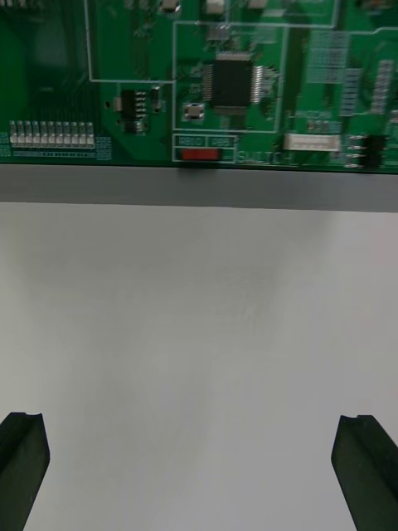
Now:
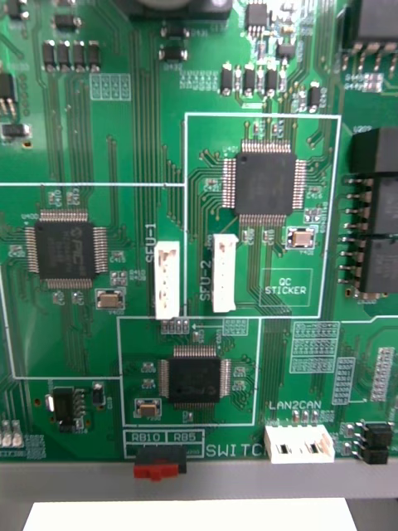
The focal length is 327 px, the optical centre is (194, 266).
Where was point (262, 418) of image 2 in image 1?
[282, 126]
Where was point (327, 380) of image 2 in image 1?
[337, 91]
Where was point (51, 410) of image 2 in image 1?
[118, 111]
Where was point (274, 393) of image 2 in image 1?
[293, 102]
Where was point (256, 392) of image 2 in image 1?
[279, 100]
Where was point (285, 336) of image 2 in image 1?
[304, 45]
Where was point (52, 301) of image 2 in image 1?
[123, 5]
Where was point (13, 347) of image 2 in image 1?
[92, 50]
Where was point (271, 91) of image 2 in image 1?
out of view
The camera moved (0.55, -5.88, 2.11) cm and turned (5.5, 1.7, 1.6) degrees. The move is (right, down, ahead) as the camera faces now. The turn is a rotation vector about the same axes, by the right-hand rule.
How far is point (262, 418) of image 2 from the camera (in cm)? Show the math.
Match in image 1: (282, 126)
Lens distortion: small
With the camera's turn undone = (282, 126) rotated by (-5.5, -1.7, -1.6) degrees = (265, 160)
Disparity in y = 160 − 418 = -258 px
Pixels from centre = 160 − 266 = -106 px
Depth = (focal length × move down − pixels from centre × move ahead) / disparity = (327 × (-5.88) − (-106) × 2.11) / (-258) = (-1922.76 − (-223.66)) / (-258) = -1699.1 / (-258) = 6.6 cm
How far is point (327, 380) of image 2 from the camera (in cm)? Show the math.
Match in image 1: (337, 91)
Lens distortion: small
With the camera's turn undone = (337, 91) rotated by (-5.5, -1.7, -1.6) degrees = (315, 128)
Disparity in y = 128 − 380 = -252 px
Pixels from centre = 128 − 266 = -138 px
Depth = (focal length × move down − pixels from centre × move ahead) / disparity = (327 × (-5.88) − (-138) × 2.11) / (-252) = (-1922.76 − (-291.18)) / (-252) = -1631.58 / (-252) = 6.5 cm
